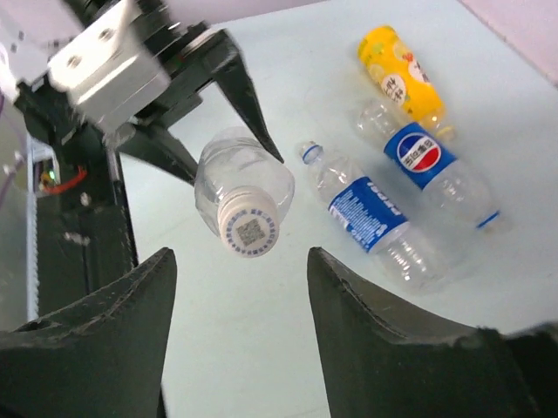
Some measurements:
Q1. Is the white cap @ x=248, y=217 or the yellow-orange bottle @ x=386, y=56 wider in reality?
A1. the yellow-orange bottle

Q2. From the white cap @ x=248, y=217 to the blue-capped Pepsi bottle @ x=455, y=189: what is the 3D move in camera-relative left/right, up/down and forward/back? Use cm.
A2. 26.5 cm right, 2.9 cm up and 29.0 cm forward

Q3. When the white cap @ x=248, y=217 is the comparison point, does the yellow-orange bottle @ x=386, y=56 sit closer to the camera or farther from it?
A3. farther

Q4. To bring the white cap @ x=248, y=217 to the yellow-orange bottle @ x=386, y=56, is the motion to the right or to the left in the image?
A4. right

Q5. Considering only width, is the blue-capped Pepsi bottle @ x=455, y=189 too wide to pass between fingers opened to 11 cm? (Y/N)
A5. N

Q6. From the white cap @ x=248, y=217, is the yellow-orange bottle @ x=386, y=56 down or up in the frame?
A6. up

